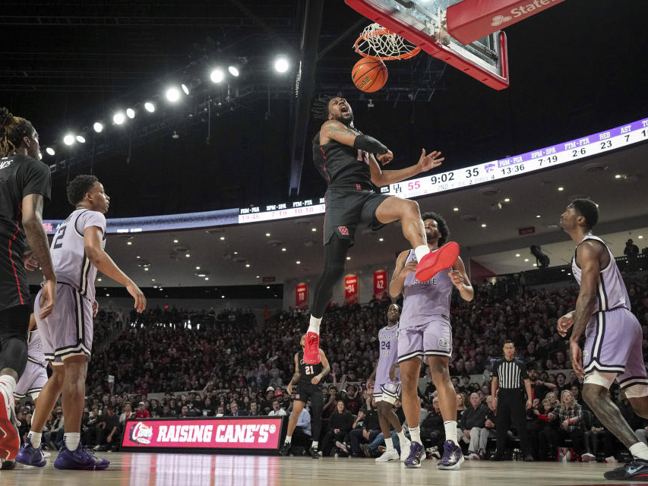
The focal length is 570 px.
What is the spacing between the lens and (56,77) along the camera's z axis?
15.6 metres

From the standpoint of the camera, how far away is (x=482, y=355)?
48.8 feet

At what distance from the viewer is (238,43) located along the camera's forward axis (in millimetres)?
14262

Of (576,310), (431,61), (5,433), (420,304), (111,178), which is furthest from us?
(111,178)

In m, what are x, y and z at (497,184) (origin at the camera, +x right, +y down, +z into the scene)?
(5.00, -1.70, 16.47)

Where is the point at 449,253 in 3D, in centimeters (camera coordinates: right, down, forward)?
(73, 6, 333)

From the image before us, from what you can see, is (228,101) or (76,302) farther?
(228,101)

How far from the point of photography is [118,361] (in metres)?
22.8

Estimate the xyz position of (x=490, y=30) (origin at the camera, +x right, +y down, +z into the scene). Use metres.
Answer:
(1.43, -1.82, 4.90)

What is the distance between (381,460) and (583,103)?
46.5ft

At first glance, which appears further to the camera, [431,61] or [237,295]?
[237,295]

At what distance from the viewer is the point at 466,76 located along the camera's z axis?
18303 millimetres

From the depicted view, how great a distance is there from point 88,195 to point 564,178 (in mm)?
14760

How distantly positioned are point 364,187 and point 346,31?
29.1ft

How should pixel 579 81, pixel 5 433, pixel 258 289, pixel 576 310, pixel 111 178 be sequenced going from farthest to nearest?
pixel 258 289 → pixel 111 178 → pixel 579 81 → pixel 576 310 → pixel 5 433

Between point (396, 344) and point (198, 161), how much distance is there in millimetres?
17053

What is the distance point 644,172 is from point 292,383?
39.9 ft

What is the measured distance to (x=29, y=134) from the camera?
3775 millimetres

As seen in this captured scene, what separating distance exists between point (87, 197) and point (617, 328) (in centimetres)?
378

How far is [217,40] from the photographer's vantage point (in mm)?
14302

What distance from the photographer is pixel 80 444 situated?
146 inches

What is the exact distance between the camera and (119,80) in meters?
16.2
